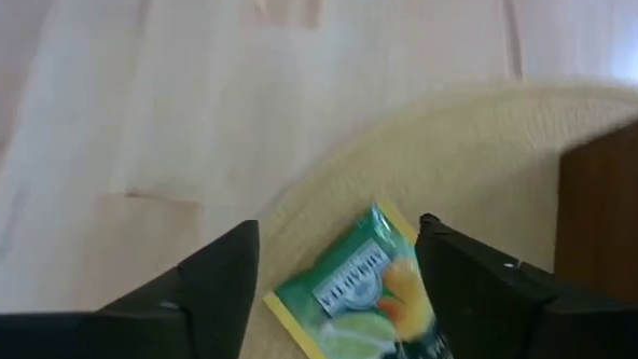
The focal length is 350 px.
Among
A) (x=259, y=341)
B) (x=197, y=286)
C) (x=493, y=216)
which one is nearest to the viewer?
(x=197, y=286)

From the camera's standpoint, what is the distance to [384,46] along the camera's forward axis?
0.179 m

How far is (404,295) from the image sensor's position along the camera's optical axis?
0.468ft

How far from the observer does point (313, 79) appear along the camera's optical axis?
172 millimetres

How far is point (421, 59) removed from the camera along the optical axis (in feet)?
0.584

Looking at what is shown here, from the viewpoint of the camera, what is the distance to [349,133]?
165 millimetres

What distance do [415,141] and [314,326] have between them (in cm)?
9.3

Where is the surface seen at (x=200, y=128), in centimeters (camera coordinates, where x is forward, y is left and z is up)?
(16.2, 5.5, 2.4)

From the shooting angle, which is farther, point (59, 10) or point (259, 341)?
point (59, 10)

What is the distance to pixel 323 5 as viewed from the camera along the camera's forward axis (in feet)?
0.602

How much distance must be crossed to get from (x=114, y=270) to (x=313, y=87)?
0.119 m

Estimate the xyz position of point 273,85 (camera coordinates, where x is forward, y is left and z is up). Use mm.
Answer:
(170, 22, 45)

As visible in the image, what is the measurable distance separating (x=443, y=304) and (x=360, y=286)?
2.18 inches

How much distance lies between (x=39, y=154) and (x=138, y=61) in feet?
0.202

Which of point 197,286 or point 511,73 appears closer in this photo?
point 197,286

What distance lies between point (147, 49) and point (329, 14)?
0.094m

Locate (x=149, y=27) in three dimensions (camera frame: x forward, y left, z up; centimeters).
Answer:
(17.4, 8.6, 7.7)

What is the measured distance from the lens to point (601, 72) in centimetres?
18.3

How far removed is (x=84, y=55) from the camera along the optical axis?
16.8 cm

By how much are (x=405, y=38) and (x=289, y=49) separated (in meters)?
0.060

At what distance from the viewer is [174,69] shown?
6.64 inches

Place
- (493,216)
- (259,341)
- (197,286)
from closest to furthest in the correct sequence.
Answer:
(197,286) < (259,341) < (493,216)

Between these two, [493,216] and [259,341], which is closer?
[259,341]
